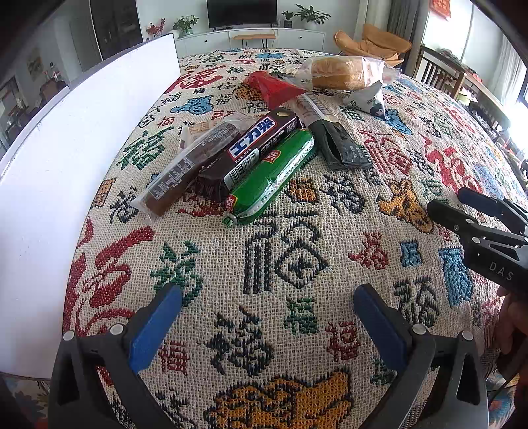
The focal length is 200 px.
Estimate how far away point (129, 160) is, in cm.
17.1
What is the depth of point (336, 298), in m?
0.109
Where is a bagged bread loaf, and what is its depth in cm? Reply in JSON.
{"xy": [343, 73], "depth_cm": 18.1}
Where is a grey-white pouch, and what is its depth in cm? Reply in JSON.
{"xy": [368, 101], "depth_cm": 19.7}
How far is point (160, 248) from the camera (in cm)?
12.5
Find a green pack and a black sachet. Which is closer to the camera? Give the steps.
Green pack: pixel (271, 177), depth: about 12.8 cm
Black sachet: pixel (343, 148), depth: about 15.9 cm
Comparison: 12.8 < 15.9
Closer: green pack
